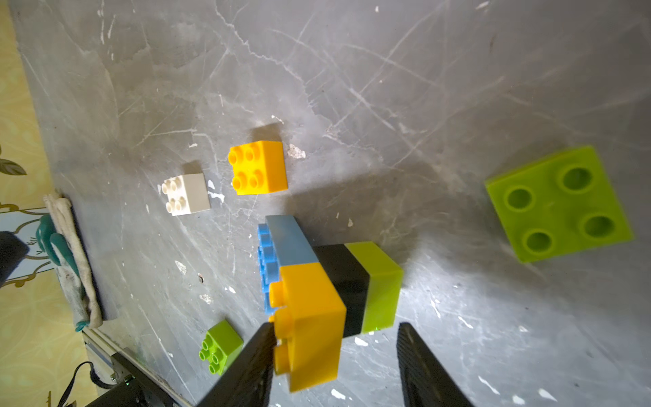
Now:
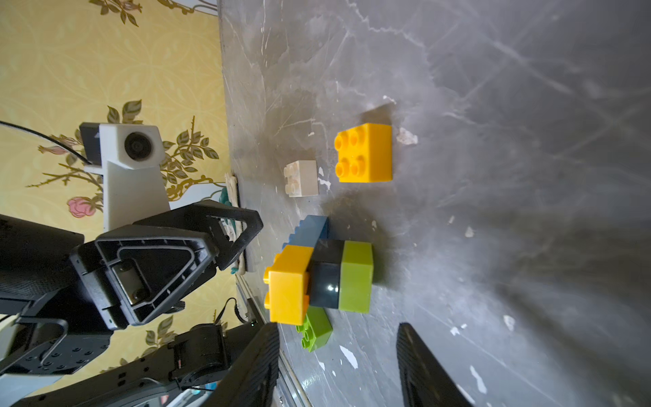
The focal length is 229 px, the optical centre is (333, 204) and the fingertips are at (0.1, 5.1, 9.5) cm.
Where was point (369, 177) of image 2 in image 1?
[267, 188]
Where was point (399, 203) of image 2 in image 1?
[296, 208]
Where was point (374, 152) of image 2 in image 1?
[270, 166]
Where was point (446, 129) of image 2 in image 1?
[326, 147]
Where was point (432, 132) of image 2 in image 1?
[316, 148]
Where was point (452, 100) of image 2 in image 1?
[327, 125]
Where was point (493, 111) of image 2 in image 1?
[354, 136]
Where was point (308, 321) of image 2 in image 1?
[215, 342]
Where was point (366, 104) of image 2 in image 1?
[255, 121]
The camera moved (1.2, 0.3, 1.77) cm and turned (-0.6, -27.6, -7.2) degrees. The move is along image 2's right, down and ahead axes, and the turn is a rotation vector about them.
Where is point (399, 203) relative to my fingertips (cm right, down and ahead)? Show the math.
In image 1: (296, 208)
Lens distortion: small
Corrected for the turn = (296, 208) rotated by (0.6, 27.6, 7.2) degrees = (409, 208)
Shift in x = 409 - 399 = 10 px
Pixels from centre = 409 - 333 = 76 px
Depth = (focal length * move right - pixels from centre * move ahead) / shift = (229 * 1.2 - 76 * 1.77) / 10 = (274.8 - 134.52) / 10 = 140.28 / 10 = 14.0 cm
Right of the camera = (x - centre x) * depth / focal length = (399 - 333) * 14.0 / 229 = 4.0 cm
Down from the camera = (y - centre y) * depth / focal length = (203 - 204) * 14.0 / 229 = -0.1 cm
Offset = (right, down, depth) - fingertips = (4.0, -0.1, 14.0) - (0.1, 5.1, 9.5) = (3.9, -5.2, 4.5) cm
Between the fingers? no
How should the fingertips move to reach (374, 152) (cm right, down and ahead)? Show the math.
In image 1: (270, 166)
Lens distortion: small
Corrected for the turn = (270, 166) rotated by (0.6, 27.6, 7.2) degrees = (388, 163)
Shift in x = 388 - 374 = 14 px
Pixels from centre = 388 - 333 = 55 px
Depth = (focal length * move right - pixels from centre * move ahead) / shift = (229 * 1.2 - 55 * 1.77) / 14 = (274.8 - 97.35) / 14 = 177.45 / 14 = 12.7 cm
Right of the camera ~ 2.3 cm
Down from the camera ~ -2.7 cm
Offset = (right, down, depth) - fingertips = (2.3, -2.7, 12.7) - (0.1, 5.1, 9.5) = (2.2, -7.8, 3.2) cm
Between the fingers? no
